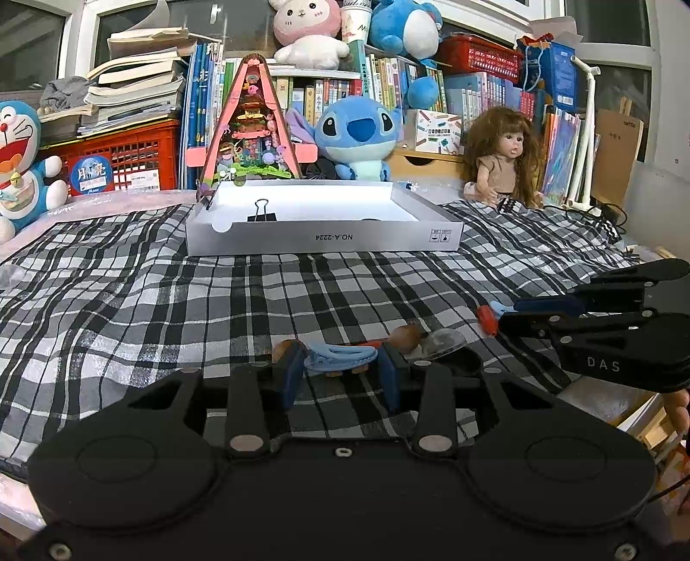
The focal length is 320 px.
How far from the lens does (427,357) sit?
0.606 ft

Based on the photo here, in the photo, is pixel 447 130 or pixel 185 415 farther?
pixel 447 130

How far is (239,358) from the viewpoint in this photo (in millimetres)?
184

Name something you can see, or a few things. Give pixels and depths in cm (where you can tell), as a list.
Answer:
- white shallow box [324,235]: 31.8 cm
- light blue clip [339,356]
- pink triangular model [250,130]: 47.7 cm
- doll [505,160]: 60.4 cm
- clear dome [444,350]
- black binder clip [261,212]

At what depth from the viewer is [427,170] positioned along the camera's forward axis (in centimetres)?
67.2

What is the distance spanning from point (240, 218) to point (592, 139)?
0.952 metres

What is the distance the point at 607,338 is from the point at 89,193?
76.7 centimetres

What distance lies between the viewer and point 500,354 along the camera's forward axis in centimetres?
19.9

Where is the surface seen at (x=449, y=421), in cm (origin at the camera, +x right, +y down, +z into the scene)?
(2.5, 3.5, 6.6)

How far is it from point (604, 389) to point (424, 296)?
0.168 metres

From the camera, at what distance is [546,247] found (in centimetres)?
41.0

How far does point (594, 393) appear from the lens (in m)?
0.159

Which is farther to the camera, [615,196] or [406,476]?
[615,196]

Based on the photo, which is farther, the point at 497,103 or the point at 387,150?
the point at 497,103

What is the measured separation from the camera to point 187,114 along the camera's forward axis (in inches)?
19.94

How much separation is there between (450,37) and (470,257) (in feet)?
2.177

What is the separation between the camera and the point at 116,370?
149 mm

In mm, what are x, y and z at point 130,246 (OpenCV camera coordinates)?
(-227, -27, 290)
